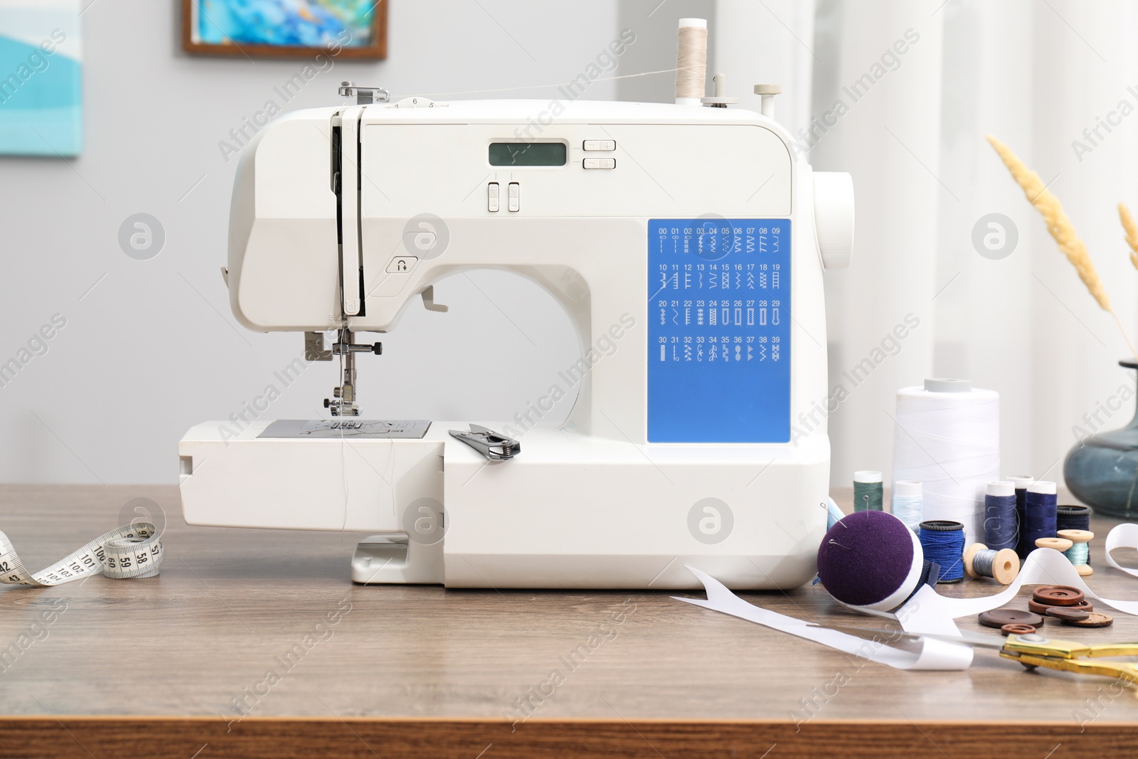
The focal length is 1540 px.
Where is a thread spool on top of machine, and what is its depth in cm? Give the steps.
Pixel: (691, 62)
Edge pixels: (688, 104), (693, 18)
Apparent size = sqrt((693 - 688)^2 + (104 - 18)^2) = 86 px
Physical size ≈ 5.3 cm
Distance from the camera = focal length * physical size / apparent size = 1540 * 5.3 / 86 = 94.9 cm
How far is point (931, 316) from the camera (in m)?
1.40
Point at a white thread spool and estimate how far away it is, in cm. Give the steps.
Pixel: (949, 449)
Edge pixels: (937, 380), (965, 543)
Apparent size = sqrt((965 - 937)^2 + (543 - 380)^2) = 165 px
Physical size ≈ 10.0 cm
Distance from the camera = focal length * physical size / apparent size = 1540 * 10.0 / 165 = 93.3 cm
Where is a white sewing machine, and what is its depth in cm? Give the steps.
Pixel: (620, 274)
Edge pixels: (233, 311), (825, 361)
Apparent size = sqrt((825 - 233)^2 + (361 - 311)^2) = 594 px
Physical size ≈ 34.6 cm
Distance from the camera = focal length * physical size / apparent size = 1540 * 34.6 / 594 = 89.7 cm
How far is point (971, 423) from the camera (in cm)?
92.0
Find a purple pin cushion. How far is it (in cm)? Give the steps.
Pixel: (870, 561)
Edge pixels: (819, 551), (921, 570)
Apparent size = sqrt((921 - 819)^2 + (570 - 551)^2) = 104 px
Physical size ≈ 5.6 cm
Distance from the camera = focal length * physical size / apparent size = 1540 * 5.6 / 104 = 82.9 cm
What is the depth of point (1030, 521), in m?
0.93
